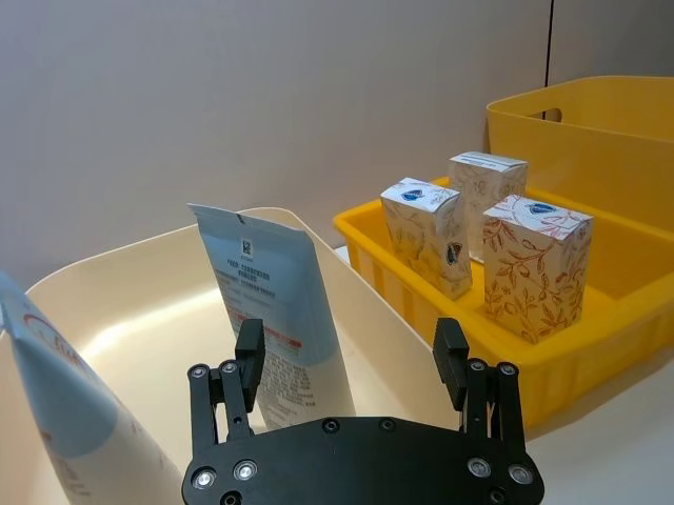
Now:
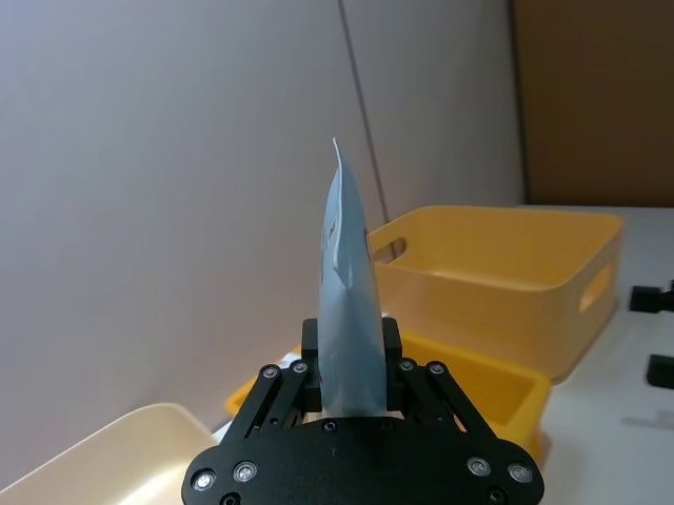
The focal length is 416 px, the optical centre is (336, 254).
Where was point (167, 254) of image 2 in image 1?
[304, 56]
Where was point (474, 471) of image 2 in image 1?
on the gripper
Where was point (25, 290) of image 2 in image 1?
[173, 59]
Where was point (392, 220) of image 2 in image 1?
[552, 85]
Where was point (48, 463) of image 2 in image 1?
[177, 229]
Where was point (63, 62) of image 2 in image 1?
out of view
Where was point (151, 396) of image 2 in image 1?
[266, 200]
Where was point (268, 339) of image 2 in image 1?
[384, 179]
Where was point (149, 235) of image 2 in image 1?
[289, 30]
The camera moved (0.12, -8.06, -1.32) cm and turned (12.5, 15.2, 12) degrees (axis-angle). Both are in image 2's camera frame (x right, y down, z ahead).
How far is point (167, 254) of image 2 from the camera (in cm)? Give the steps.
Match in image 1: (304, 56)
Lens distortion: small
With the camera's turn undone = (304, 56) rotated by (-12.5, -15.2, -12) degrees = (163, 171)
Shift in y = 171 - 254 = -83 px
Pixels from centre = 171 - 254 = -83 px
Depth = (focal length · move down - pixels from centre · move ahead) / shift = (416 · (-8.06) - (-83) · (-1.32)) / (-83) = (-3352.96 - 109.56) / (-83) = -3462.52 / (-83) = 41.7 cm
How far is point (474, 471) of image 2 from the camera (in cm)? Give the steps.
Match in image 1: it moves with the camera, so can't triangulate
Depth ≈ 11.8 cm
